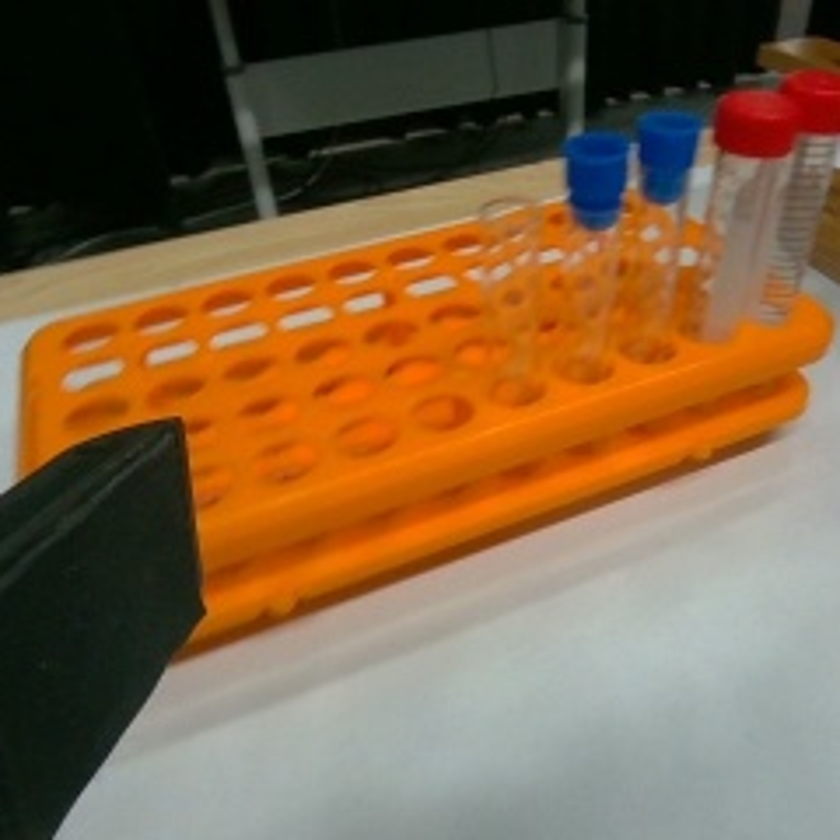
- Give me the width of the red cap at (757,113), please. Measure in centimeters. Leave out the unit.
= 1.9
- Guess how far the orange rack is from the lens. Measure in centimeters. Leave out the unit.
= 24.3
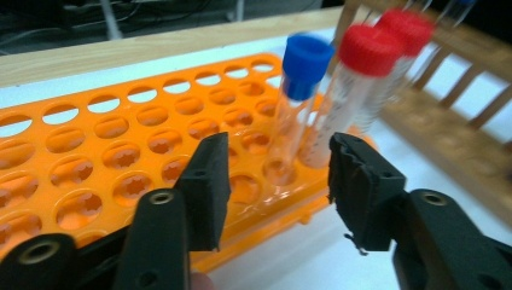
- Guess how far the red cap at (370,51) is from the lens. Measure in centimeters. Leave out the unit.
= 8.6
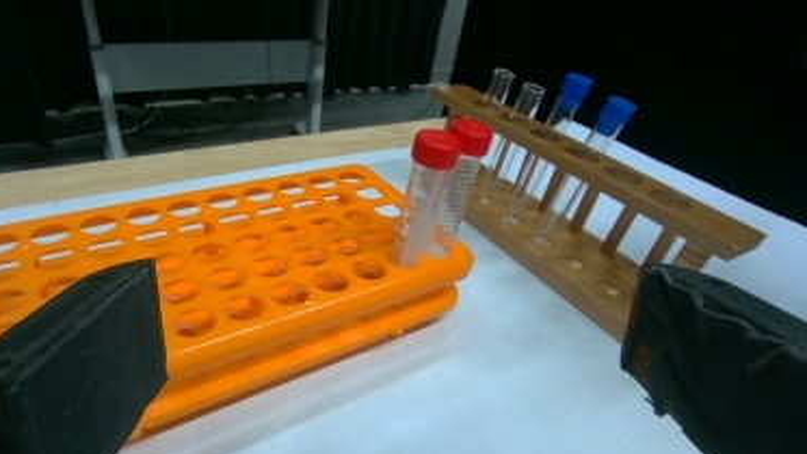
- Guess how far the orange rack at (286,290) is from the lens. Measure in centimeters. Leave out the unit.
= 22.4
